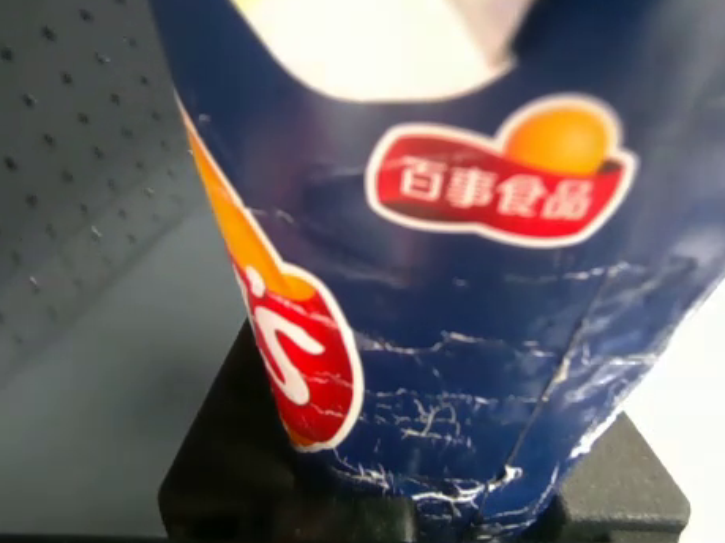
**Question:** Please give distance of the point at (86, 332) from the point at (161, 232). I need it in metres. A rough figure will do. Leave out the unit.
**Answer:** 0.10

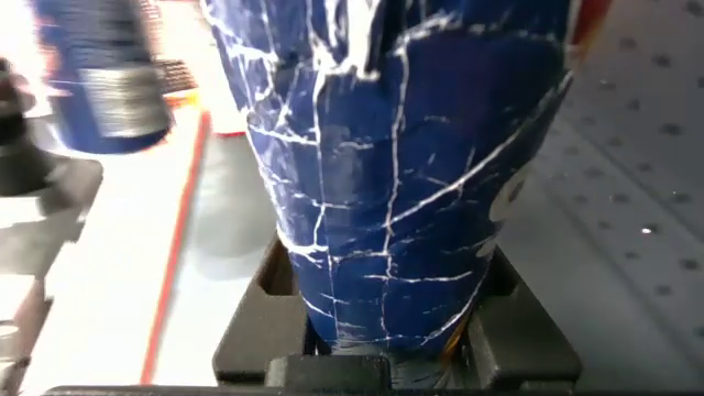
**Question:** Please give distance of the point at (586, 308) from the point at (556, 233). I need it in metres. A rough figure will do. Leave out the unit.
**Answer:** 0.06

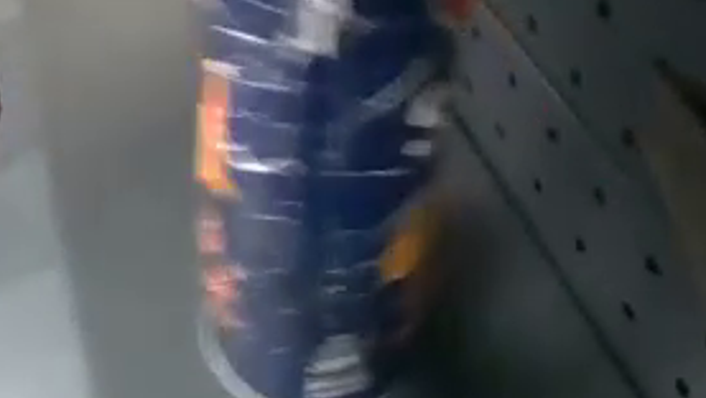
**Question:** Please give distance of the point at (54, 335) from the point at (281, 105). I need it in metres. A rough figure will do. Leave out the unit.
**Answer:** 0.16

